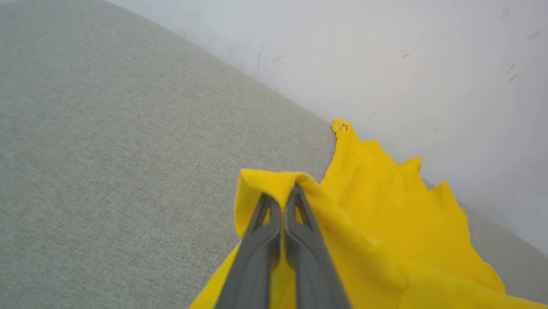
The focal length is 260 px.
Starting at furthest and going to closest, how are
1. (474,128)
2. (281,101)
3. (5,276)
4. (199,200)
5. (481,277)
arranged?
(474,128) > (281,101) > (481,277) > (199,200) > (5,276)

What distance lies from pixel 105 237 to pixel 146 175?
0.056 m

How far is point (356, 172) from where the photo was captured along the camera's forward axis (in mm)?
334

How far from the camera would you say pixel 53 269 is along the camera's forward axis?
0.166m

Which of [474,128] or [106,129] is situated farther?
[474,128]

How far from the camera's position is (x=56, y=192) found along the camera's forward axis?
0.191m

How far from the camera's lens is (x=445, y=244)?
0.980 feet

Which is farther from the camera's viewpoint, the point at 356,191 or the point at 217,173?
the point at 356,191

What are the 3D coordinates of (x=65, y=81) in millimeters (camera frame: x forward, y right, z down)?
(260, -201, -70)

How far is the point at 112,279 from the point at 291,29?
1.539 ft

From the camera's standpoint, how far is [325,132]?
1.311 ft

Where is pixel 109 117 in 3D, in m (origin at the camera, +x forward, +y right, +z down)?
(0.250, -0.152, -0.034)

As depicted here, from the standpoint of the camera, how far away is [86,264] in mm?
173

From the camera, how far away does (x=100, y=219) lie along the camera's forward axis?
0.629 feet

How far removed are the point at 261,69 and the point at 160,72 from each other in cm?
27.0

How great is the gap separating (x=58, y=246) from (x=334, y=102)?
1.646 ft

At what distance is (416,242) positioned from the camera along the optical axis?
0.938 feet

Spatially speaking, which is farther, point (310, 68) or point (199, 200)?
point (310, 68)

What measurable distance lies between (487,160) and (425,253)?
41.4cm

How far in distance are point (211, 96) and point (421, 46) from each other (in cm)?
37.4

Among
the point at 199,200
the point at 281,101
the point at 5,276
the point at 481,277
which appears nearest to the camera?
the point at 5,276

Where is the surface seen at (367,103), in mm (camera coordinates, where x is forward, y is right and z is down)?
(541, 196, -106)

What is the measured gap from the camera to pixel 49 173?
0.197m
